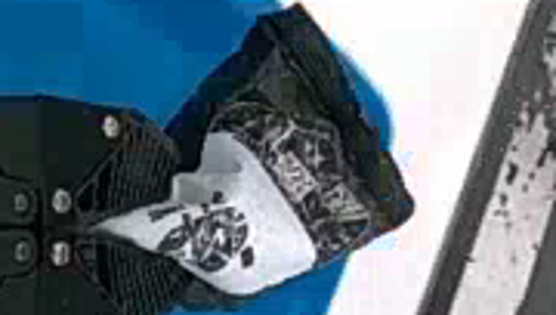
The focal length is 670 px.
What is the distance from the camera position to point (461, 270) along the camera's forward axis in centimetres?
186.5

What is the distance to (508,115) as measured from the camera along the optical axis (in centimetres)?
197.3

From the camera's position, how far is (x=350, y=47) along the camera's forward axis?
423mm

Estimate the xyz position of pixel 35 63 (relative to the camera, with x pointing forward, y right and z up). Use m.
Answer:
(0.302, -0.097, 0.037)

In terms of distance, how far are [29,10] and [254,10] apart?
0.090 metres

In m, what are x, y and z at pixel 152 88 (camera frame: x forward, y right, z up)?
(0.339, -0.057, 0.032)

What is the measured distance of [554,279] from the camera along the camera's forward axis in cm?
227.8

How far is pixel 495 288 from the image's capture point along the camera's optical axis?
6.561ft

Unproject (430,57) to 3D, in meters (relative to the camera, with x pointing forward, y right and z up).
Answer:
(0.475, 0.109, 0.071)

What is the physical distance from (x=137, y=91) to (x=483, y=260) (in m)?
1.776

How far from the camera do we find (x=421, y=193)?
479 millimetres

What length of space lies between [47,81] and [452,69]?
0.963 feet

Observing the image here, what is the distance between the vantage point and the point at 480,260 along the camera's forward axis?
6.341ft

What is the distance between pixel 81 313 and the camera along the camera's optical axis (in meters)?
0.200

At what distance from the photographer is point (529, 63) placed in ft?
6.663
